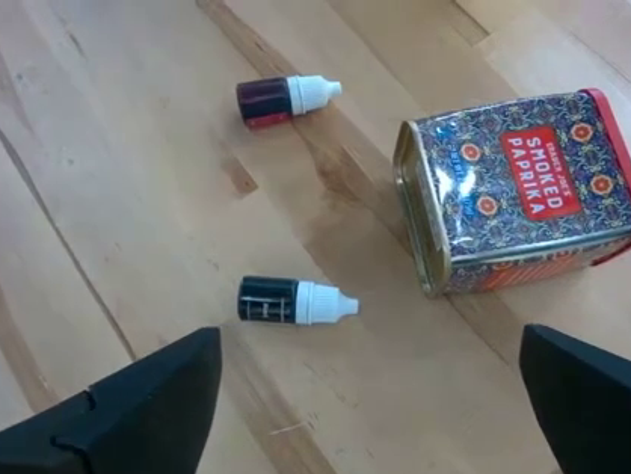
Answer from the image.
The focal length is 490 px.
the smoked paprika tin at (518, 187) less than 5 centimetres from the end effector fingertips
nope

